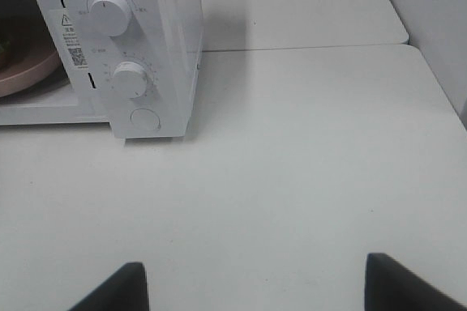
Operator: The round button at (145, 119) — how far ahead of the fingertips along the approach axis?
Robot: 38.6 centimeters
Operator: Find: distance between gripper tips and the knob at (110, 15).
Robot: 34.6 centimeters
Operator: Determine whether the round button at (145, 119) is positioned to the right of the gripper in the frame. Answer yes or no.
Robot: no
